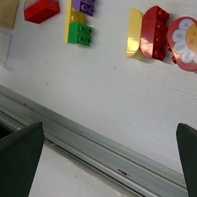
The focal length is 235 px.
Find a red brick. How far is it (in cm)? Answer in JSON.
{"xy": [154, 31], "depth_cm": 27.7}
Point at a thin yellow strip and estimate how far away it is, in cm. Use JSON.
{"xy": [68, 16], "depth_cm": 36.2}
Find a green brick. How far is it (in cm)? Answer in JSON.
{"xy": [80, 34], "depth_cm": 35.8}
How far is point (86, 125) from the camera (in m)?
0.39
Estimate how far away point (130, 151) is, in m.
0.35
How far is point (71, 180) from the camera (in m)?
0.41
